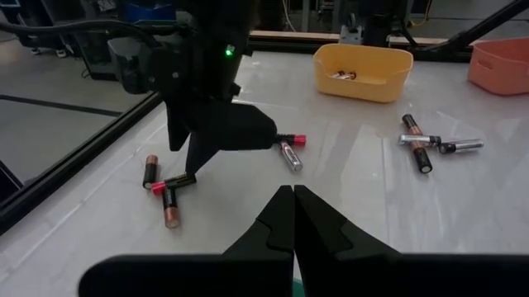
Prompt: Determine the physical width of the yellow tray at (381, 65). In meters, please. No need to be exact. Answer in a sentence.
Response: The true width of the yellow tray at (381, 65) is 0.14 m.

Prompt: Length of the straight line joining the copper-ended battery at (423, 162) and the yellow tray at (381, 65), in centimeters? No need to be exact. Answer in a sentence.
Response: The real-world distance between the copper-ended battery at (423, 162) and the yellow tray at (381, 65) is approximately 24 cm.

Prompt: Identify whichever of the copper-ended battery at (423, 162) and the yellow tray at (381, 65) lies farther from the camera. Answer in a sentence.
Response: Ranking the copper-ended battery at (423, 162) and the yellow tray at (381, 65) by depth, the farther comes out as the yellow tray.

